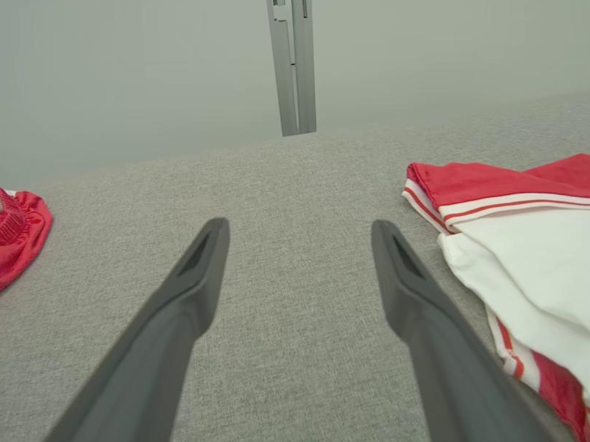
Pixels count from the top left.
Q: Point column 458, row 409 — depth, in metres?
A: 0.065
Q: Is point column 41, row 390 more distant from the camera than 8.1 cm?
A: Yes
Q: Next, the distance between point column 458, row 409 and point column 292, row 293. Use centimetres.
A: 16.8
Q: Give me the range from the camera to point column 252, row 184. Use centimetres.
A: 34.1
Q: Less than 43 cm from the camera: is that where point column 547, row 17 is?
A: No
